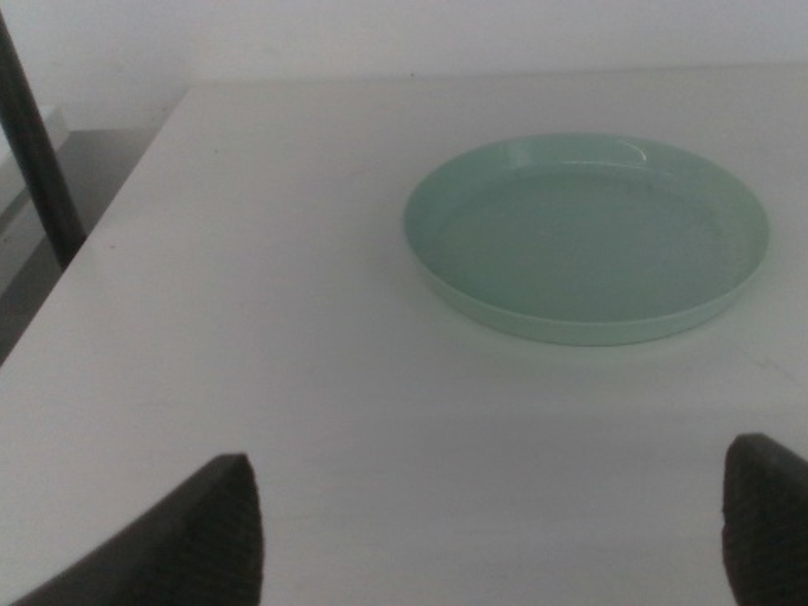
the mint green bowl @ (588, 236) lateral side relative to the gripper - Right
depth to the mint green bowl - 414 millimeters
